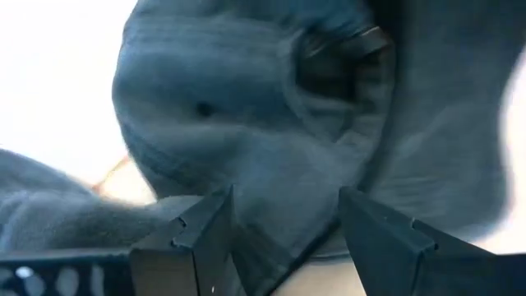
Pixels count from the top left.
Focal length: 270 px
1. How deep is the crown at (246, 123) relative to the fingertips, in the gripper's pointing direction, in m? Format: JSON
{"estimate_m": 0.050}
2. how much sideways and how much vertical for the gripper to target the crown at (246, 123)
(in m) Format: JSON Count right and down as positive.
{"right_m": -0.021, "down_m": -0.018}
